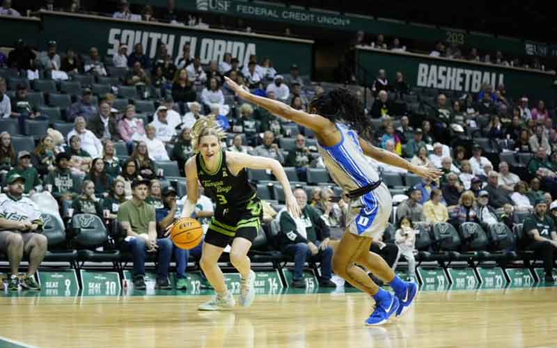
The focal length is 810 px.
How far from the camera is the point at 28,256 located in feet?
33.8

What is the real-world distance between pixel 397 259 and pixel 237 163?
6.43m

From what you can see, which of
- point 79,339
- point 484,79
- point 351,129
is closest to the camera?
point 79,339

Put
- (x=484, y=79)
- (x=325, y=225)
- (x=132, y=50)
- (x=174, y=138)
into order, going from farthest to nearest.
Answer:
(x=484, y=79)
(x=132, y=50)
(x=174, y=138)
(x=325, y=225)

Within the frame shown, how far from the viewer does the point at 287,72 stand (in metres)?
22.7

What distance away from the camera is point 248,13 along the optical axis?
2333 centimetres

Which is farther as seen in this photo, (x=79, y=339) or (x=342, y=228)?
(x=342, y=228)

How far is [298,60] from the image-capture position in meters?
23.0

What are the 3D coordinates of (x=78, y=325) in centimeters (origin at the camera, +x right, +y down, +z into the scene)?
(-154, 117, 623)

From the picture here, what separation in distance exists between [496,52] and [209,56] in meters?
11.2

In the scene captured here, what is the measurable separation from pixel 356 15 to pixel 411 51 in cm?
212

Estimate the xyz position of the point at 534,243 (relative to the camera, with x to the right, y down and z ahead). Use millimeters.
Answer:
(4708, 1287, 14898)

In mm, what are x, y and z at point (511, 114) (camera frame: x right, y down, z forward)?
(6759, -1728, 23500)

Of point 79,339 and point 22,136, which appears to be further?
point 22,136

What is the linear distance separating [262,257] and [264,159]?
15.5ft

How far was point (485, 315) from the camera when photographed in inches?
302

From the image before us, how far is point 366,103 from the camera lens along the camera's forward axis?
22156 millimetres

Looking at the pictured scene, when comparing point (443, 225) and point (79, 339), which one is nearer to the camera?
point (79, 339)

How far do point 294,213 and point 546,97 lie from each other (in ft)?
75.7

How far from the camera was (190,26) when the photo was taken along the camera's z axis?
68.5 ft

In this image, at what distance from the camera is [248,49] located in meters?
21.9

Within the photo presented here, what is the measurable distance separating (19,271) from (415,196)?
6729mm

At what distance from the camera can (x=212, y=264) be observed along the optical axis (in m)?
7.62
